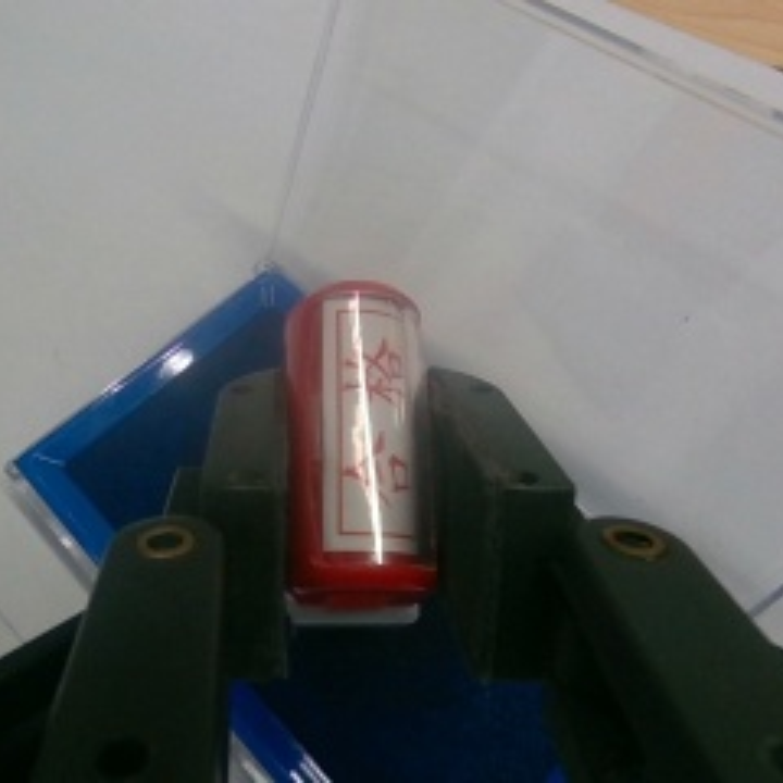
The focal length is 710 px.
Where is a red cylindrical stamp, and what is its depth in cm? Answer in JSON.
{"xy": [363, 559], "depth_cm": 8.5}
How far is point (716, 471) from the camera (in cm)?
17.3
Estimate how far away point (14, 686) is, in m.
0.064
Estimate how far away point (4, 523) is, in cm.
17.5
